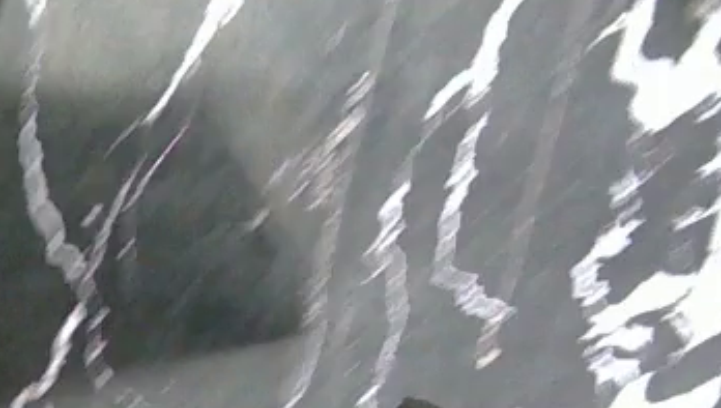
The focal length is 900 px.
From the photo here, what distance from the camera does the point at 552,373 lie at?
20.1 centimetres

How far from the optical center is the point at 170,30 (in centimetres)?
13.5

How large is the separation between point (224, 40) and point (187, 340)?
2.06 inches

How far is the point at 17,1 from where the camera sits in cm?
12.3

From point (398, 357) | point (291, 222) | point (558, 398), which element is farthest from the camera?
point (558, 398)

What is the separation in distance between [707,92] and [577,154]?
0.028m

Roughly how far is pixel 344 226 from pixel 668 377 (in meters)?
0.096

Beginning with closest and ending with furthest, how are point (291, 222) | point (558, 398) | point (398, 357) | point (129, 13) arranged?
1. point (129, 13)
2. point (291, 222)
3. point (398, 357)
4. point (558, 398)

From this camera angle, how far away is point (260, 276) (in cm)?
15.8

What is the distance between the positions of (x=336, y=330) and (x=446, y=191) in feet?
0.104

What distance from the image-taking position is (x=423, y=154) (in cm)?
16.5

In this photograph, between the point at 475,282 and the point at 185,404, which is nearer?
the point at 185,404

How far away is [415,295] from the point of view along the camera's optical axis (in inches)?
6.93

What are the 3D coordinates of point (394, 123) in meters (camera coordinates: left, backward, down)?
(-0.005, -0.160, -0.013)

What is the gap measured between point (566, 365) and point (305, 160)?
0.268 feet

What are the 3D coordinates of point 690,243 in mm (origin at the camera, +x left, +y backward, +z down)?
(-65, -204, 9)

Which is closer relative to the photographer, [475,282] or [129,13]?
[129,13]

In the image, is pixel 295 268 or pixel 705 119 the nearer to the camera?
pixel 295 268

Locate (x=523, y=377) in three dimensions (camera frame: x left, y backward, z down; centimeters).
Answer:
(-3.3, -19.7, 3.7)

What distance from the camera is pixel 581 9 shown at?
0.555 feet

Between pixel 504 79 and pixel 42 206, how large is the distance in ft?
0.269

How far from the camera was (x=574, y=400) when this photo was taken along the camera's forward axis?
20.7 cm

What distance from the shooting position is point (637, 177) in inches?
7.48
